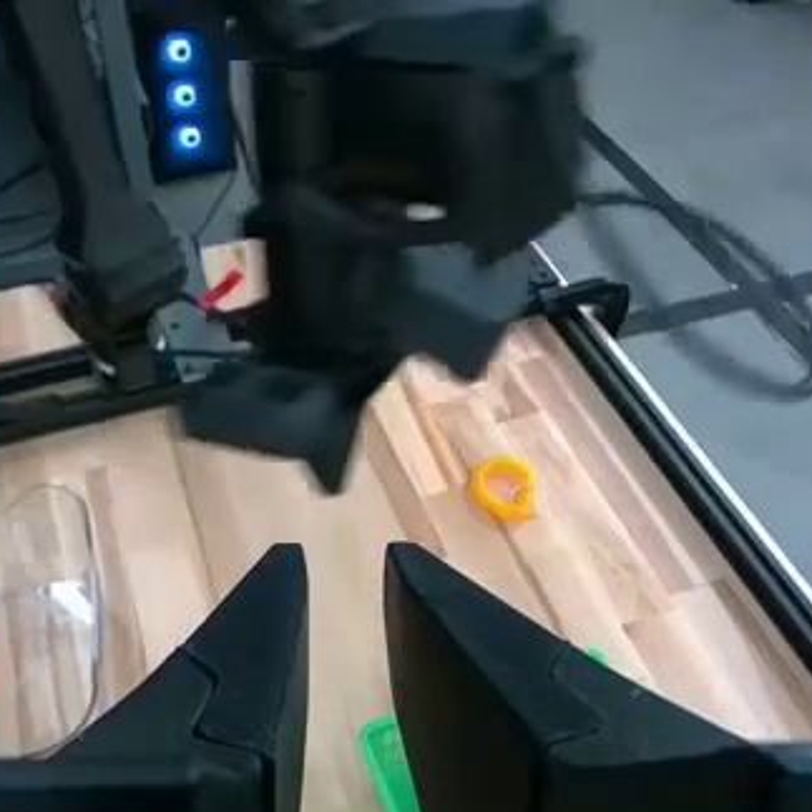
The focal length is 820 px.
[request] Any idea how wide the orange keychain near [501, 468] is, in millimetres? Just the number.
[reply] 47
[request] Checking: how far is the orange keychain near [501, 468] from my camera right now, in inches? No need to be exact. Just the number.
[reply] 24
